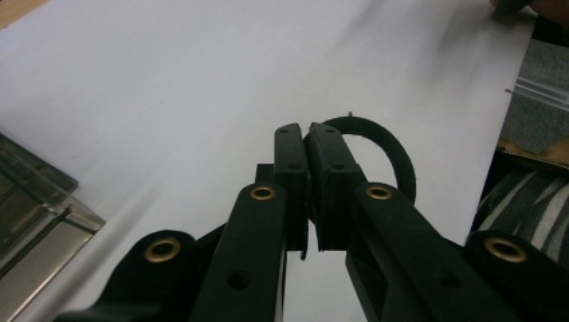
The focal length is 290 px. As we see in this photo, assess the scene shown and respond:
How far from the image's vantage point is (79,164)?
243mm

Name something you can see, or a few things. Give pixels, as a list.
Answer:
- black ring [391, 142]

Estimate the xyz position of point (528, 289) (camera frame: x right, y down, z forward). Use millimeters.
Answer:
(43, 23, 52)

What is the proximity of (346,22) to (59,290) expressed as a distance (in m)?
0.348

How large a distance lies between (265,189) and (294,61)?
24.1 centimetres

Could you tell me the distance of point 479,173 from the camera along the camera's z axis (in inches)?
8.89

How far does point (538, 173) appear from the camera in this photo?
27.5cm

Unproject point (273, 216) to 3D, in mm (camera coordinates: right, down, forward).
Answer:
(-3, 13, 68)

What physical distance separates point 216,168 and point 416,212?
190mm

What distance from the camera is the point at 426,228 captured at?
0.063 m

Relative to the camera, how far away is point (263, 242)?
2.38 inches

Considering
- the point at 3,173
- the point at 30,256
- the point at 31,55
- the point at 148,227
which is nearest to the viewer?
the point at 30,256

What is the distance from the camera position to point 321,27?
315 mm

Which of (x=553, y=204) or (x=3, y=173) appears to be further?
(x=553, y=204)

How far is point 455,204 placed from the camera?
215mm

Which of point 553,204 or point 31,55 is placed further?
point 31,55

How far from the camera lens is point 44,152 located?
0.818 feet

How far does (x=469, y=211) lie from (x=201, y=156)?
210 millimetres
